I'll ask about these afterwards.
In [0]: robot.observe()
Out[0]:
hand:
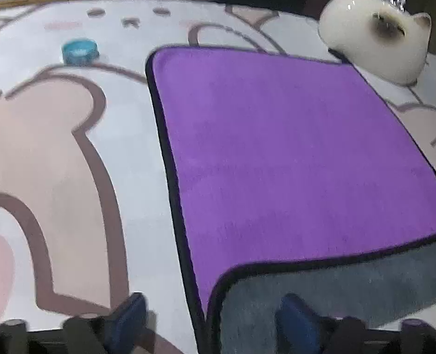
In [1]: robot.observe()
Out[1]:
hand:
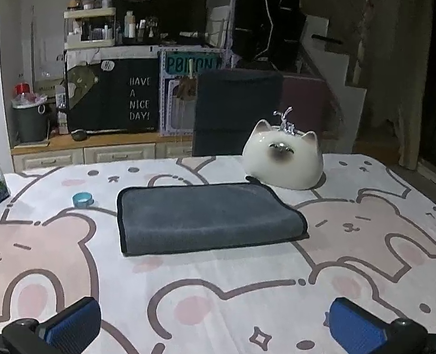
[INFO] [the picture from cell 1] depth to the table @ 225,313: 41.0 cm.
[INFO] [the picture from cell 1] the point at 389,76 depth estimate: 296.7 cm.
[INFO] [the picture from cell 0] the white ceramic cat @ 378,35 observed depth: 42.6 cm.
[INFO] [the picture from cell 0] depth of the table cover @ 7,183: 21.7 cm.
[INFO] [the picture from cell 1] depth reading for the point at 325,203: 68.2 cm.
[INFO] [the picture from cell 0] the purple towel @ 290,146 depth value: 29.8 cm.
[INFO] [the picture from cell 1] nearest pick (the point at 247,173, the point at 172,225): The point at 172,225.
